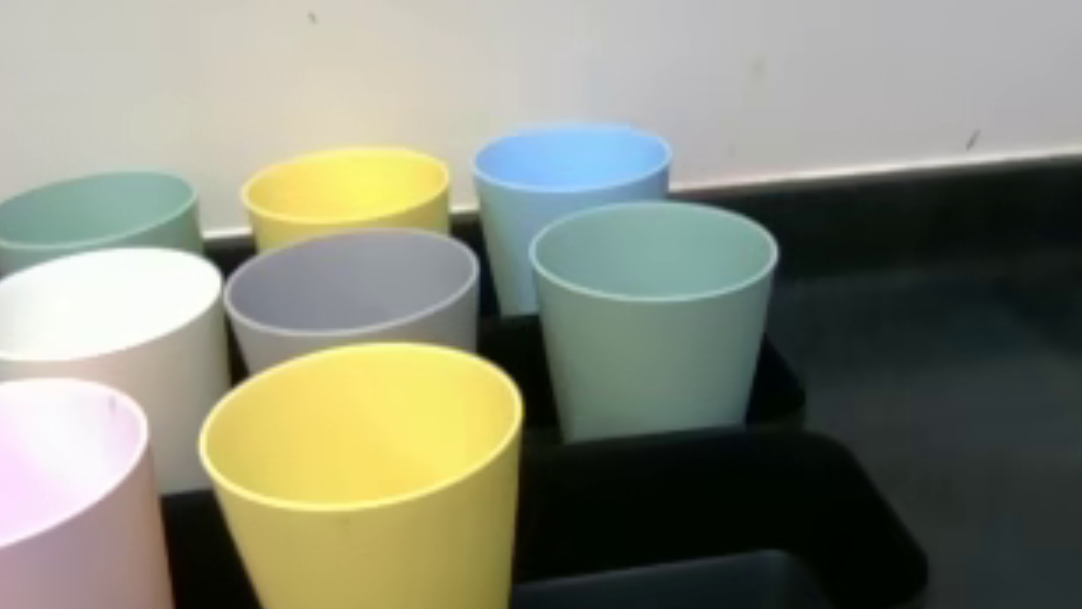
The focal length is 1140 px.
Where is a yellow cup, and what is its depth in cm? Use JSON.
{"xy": [358, 442], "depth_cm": 28.9}
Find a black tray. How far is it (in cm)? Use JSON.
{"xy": [719, 561], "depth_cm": 34.6}
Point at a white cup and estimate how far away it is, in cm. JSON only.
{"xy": [103, 316], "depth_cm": 35.3}
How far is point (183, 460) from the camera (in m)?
0.345
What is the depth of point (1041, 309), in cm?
47.8
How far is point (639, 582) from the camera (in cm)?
34.2
